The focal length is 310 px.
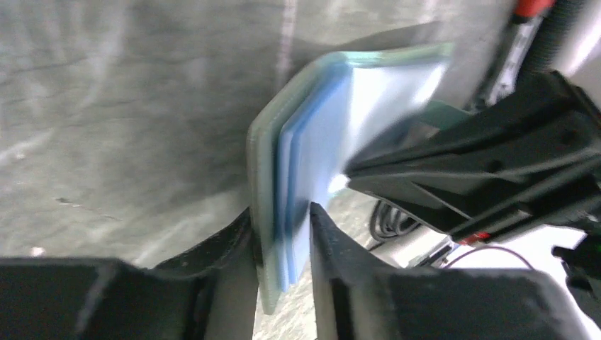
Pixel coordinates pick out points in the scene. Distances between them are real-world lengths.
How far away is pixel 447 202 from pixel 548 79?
0.084m

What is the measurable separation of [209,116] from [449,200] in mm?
153

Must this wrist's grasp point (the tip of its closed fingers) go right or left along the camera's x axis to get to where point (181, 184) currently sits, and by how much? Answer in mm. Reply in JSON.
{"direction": "left", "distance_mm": 45}

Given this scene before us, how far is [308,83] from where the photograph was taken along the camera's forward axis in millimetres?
132

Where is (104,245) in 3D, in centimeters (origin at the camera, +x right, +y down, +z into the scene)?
(-8.1, 3.1, 12.6)

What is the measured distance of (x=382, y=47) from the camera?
159mm

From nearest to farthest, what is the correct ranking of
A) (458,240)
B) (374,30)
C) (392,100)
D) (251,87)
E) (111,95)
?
(111,95), (251,87), (374,30), (392,100), (458,240)

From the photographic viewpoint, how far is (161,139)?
11.5 cm

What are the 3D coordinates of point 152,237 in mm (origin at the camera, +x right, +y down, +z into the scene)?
(-67, 30, 139)

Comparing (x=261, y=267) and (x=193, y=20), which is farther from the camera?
(x=261, y=267)

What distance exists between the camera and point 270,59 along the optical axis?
0.405ft

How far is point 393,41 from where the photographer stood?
0.532 feet

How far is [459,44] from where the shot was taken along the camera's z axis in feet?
0.669

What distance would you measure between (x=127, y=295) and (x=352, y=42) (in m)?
0.140

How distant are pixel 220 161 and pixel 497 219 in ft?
0.531

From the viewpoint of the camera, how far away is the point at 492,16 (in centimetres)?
20.9

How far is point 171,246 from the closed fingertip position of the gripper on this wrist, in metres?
0.060

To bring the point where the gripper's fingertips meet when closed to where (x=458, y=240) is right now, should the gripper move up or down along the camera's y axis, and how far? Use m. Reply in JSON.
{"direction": "down", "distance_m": 0.028}

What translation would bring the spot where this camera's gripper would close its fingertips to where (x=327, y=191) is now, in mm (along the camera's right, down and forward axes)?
(22, -6, 34)

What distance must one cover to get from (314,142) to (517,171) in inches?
4.20

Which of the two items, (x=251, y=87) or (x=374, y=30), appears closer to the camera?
(x=251, y=87)

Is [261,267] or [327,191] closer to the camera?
[261,267]

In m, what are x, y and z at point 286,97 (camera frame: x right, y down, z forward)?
(-0.005, -0.031, 0.126)

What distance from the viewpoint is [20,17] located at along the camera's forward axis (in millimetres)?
74

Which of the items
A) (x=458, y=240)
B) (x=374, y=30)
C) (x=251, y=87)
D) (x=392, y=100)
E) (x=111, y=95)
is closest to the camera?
(x=111, y=95)

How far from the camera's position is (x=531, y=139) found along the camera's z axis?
0.153 meters

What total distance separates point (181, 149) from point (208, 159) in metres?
0.014
